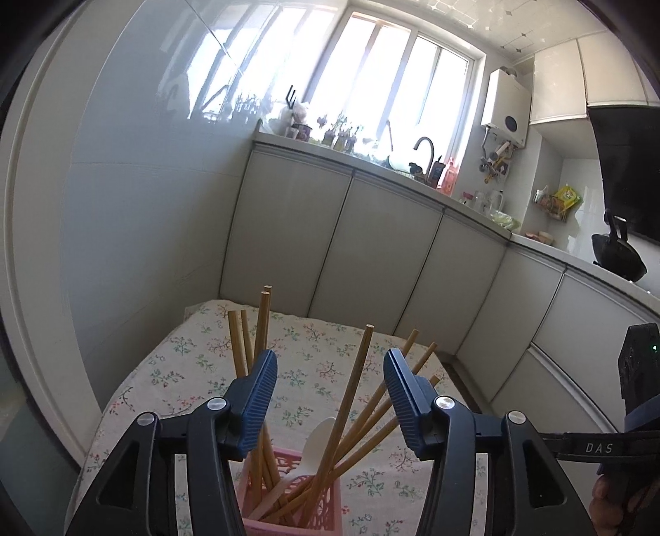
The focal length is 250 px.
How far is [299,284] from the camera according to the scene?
3.433 ft

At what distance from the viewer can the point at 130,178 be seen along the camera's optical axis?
291mm

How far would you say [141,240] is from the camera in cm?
39.1

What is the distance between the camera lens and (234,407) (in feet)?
0.25

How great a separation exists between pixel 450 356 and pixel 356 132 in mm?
1429

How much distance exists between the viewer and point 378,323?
1.13 meters

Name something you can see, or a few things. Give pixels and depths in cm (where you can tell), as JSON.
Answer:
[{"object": "white spoon", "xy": [317, 443]}, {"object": "sink tap", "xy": [432, 153], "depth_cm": 120.9}, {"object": "pink utensil holder", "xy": [325, 511]}]

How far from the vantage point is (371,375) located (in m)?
0.49

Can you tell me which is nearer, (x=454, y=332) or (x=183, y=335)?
(x=183, y=335)

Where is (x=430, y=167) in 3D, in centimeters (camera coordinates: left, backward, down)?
(-57.0, -126.4, -70.5)

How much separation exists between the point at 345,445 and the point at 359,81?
190.2 cm

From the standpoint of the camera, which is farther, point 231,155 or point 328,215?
point 328,215

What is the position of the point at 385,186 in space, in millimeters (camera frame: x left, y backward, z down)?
(-211, -914, -402)

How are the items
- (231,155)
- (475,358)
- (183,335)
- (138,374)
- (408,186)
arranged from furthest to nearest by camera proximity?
1. (475,358)
2. (408,186)
3. (231,155)
4. (183,335)
5. (138,374)

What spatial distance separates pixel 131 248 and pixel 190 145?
10.33 inches

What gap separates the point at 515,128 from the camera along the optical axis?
111.5 centimetres

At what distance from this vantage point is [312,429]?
0.33m

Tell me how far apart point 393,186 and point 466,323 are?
769 millimetres
